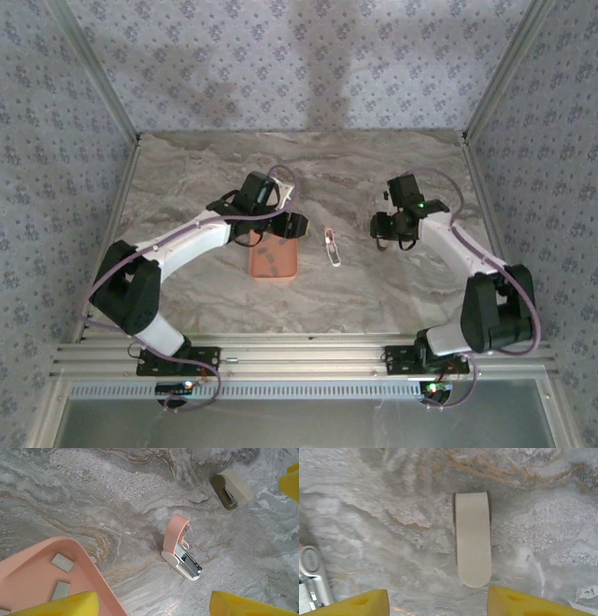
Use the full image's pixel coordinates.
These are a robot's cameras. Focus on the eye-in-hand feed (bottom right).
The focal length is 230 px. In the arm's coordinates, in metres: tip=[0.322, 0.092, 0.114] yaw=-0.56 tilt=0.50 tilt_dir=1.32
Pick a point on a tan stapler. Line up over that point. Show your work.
Tan stapler: at (473, 538)
Where the gripper would land: (452, 568)
Gap right in the image ≈ 0.014 m
Gap up in the image ≈ 0.019 m
Image right, in the arm's axes = (cos(yaw), sin(yaw)) = (cos(-0.56), sin(-0.56)) = (0.847, -0.531)
Image up, in the arm's axes = (-sin(yaw), cos(yaw)) = (0.531, 0.847)
Move = gap right × image right + gap up × image up = 0.014 × (0.847, -0.531) + 0.019 × (0.531, 0.847) = (0.022, 0.009) m
New position = tip + move = (0.322, 0.092) + (0.022, 0.009) = (0.344, 0.101) m
Distance to move = √(0.022² + 0.009²) = 0.024 m
Lined up to begin with (within 0.02 m)? 0.024 ≥ 0.02, so no
